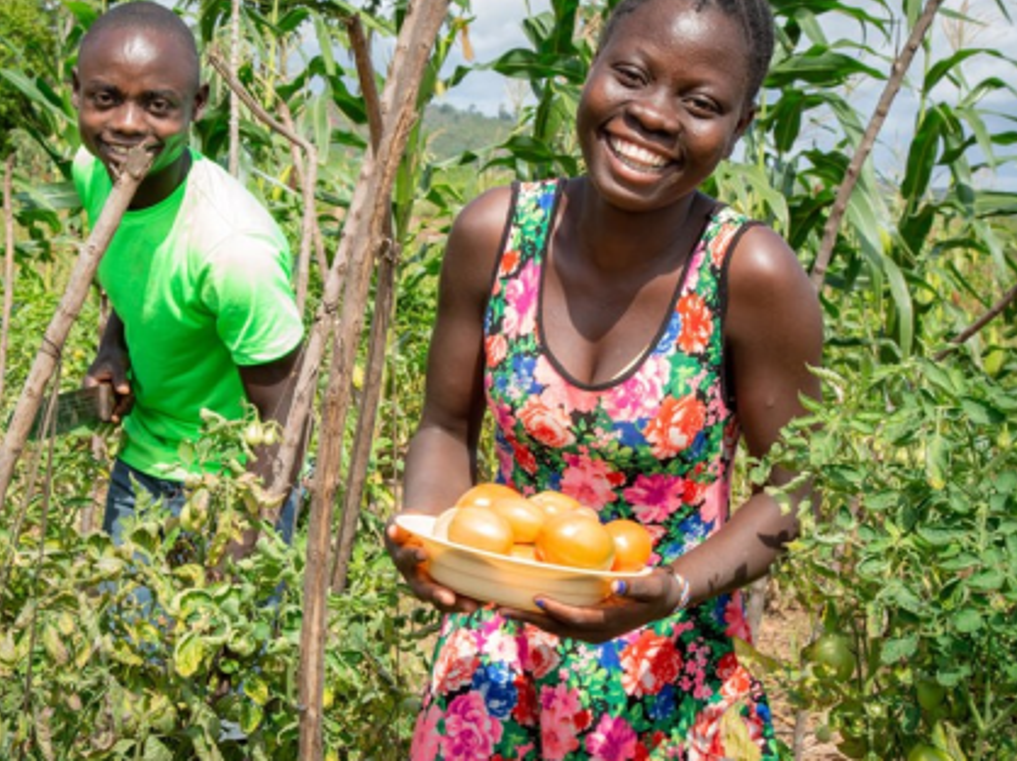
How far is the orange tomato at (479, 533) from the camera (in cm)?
127.4
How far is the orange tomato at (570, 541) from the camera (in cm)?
126.3
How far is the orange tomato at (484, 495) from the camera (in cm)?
137.2
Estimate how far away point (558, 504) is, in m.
1.374
